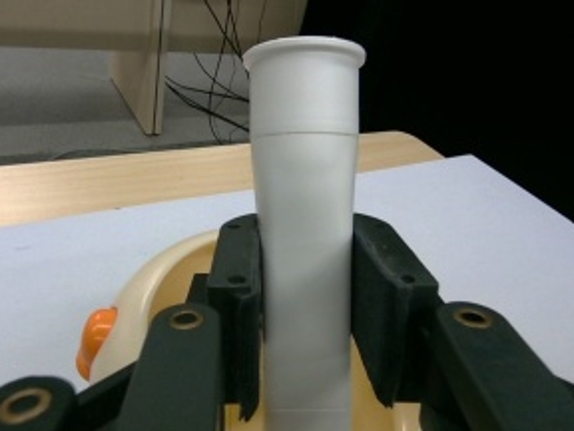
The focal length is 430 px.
camera to pixel (282, 236) longer than camera to pixel (64, 350)?
=> nope
Give the pixel coordinates of the tube. Answer skip if you can't see it.
=> (303, 180)
